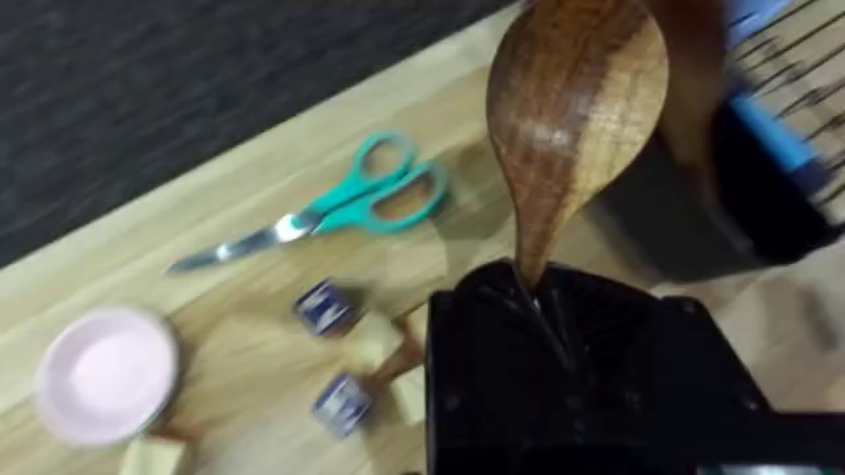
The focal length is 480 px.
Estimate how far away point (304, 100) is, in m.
1.27
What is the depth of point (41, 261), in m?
0.33
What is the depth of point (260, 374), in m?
0.33
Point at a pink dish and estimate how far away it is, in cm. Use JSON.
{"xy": [107, 376], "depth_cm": 30.9}
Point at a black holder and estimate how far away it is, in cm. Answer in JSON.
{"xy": [687, 198], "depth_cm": 27.5}
